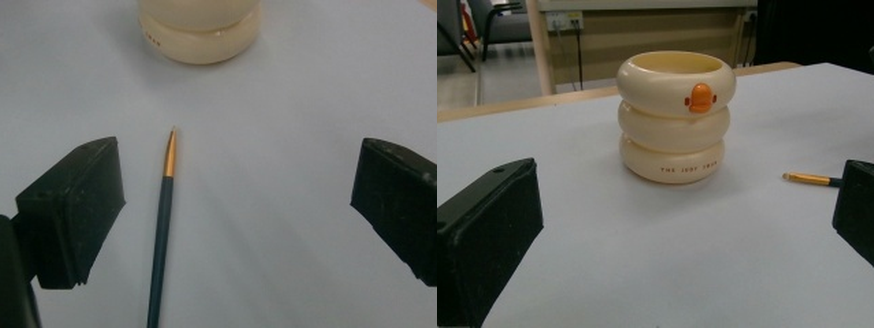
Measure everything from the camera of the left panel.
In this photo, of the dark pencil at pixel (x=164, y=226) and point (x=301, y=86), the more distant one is point (x=301, y=86).
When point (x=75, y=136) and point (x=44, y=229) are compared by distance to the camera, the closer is point (x=44, y=229).
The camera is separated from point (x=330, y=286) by 0.170 metres.
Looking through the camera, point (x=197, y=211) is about 0.190 metres away.
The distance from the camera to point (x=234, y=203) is 0.193 metres.
